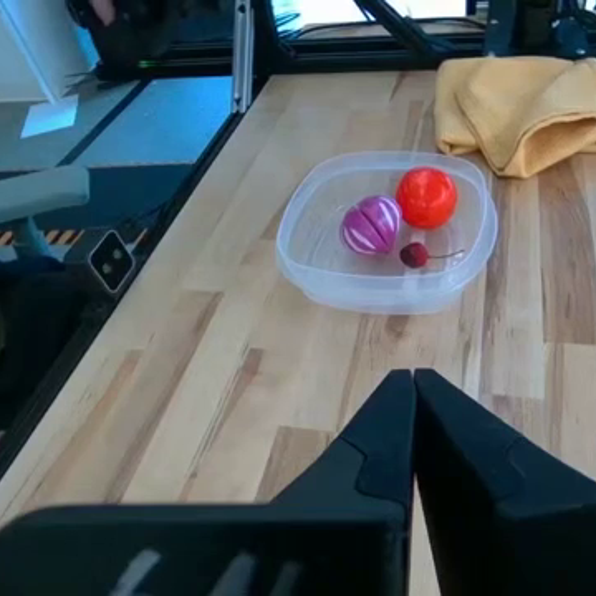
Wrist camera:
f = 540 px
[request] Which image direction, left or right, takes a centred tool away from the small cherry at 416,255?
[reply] left
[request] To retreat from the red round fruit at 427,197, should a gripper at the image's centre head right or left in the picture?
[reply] left
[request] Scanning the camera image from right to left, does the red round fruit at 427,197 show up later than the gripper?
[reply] no
